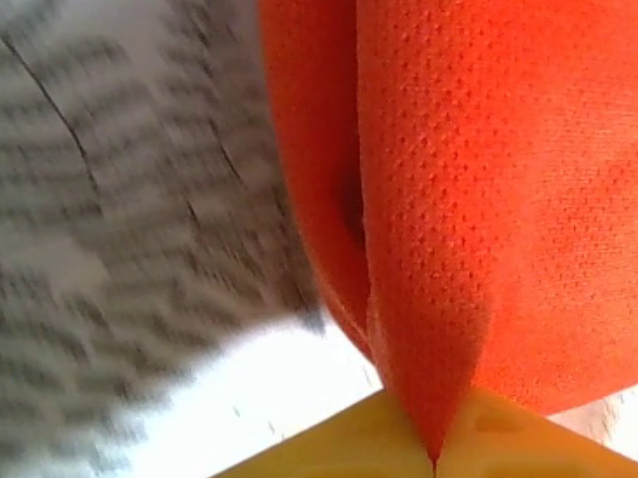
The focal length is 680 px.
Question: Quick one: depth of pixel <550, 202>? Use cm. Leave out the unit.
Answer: 11.5

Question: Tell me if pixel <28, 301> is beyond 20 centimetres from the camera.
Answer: no

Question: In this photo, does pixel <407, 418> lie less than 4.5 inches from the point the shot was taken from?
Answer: yes

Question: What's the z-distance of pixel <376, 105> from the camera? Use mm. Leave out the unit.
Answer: 79

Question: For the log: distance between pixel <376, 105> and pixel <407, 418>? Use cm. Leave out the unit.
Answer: 3.7

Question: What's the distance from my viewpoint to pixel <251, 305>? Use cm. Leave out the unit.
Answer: 11.2

